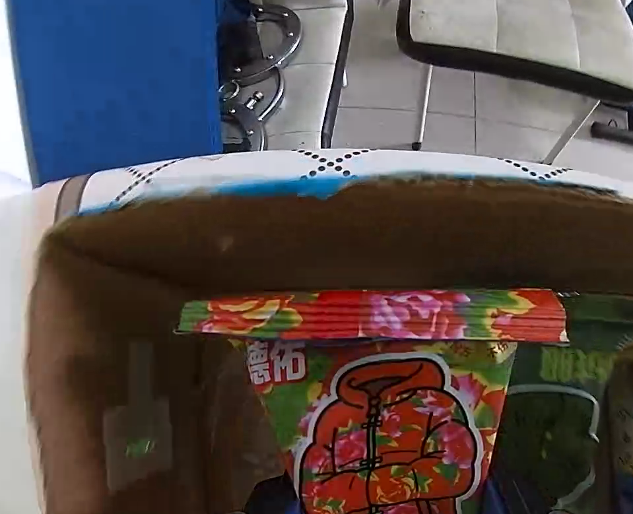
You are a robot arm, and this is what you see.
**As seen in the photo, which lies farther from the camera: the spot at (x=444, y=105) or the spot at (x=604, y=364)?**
the spot at (x=444, y=105)

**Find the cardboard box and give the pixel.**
(x=140, y=258)

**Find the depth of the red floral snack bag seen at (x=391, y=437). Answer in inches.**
about 3.3 inches

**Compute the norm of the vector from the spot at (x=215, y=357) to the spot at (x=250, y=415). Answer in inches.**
about 1.2 inches

